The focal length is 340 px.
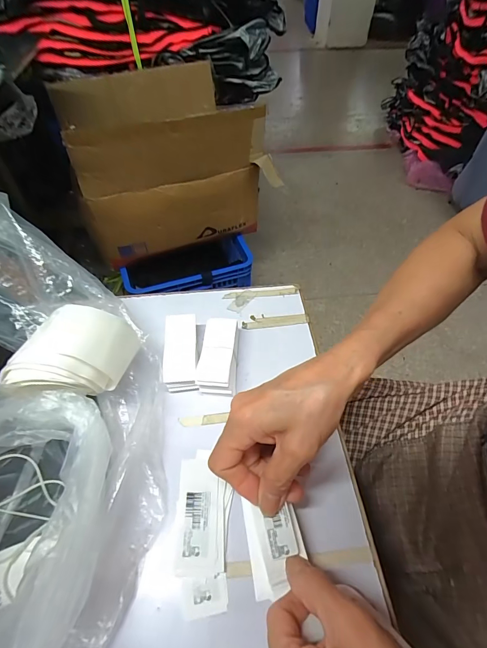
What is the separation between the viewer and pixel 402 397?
375mm

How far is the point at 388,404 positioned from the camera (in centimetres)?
37.4

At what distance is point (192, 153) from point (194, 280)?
0.353m

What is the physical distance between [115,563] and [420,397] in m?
0.321

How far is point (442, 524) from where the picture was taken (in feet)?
0.949

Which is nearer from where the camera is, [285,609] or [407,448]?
[285,609]

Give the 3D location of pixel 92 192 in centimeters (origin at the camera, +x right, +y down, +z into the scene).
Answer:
(-38.3, -33.3, 86.9)

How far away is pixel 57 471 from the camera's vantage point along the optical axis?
0.892 feet

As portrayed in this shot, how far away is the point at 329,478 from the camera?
291 mm

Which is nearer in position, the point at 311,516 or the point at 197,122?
the point at 311,516

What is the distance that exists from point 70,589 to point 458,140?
2.168 m

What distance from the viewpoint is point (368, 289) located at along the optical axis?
4.620 ft

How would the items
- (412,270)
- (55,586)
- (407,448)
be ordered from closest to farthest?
(55,586) → (412,270) → (407,448)

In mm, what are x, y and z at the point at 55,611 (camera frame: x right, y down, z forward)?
(-100, 153, 183)

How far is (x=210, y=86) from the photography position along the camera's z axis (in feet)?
3.579

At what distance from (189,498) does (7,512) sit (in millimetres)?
130

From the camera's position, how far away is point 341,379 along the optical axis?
0.236 meters

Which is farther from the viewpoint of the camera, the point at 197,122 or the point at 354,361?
the point at 197,122

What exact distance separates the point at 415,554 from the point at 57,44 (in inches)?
59.74

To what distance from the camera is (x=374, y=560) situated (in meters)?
0.257

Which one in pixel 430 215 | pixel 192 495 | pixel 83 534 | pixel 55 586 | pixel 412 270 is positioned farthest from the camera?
pixel 430 215

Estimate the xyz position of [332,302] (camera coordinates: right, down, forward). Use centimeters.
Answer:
(35.6, -8.5, 137.8)

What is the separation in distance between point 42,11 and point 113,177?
0.663 meters
